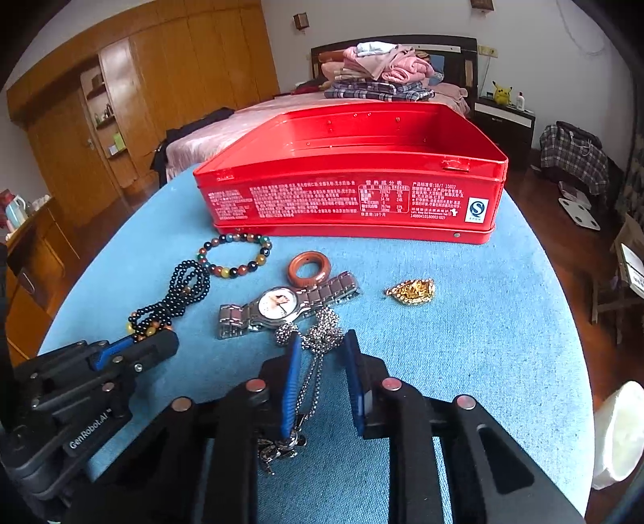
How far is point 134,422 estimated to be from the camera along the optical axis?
10.2 centimetres

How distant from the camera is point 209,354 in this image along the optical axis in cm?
13.4

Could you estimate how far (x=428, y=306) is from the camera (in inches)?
5.29

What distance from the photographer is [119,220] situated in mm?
1895

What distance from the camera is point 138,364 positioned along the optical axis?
104 mm

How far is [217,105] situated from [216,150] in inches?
105.16

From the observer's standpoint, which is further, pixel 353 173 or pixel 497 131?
pixel 497 131

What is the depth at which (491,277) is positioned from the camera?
0.138 m

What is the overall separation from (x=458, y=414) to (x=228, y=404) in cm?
7.0

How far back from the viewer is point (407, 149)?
0.991 feet

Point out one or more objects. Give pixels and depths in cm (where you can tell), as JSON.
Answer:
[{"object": "silver chain", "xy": [314, 363]}, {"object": "open red tin", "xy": [350, 194], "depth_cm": 15.8}]

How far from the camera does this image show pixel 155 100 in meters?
1.840

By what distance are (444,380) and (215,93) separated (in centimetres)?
359.4

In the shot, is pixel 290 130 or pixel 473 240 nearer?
pixel 473 240

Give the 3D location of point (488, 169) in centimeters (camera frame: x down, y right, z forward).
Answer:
(-6.5, 10.2, 11.7)

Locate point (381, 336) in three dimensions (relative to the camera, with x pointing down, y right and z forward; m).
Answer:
(0.033, 0.032, 0.127)

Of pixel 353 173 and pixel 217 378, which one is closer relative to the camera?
pixel 217 378

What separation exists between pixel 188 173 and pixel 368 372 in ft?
1.652
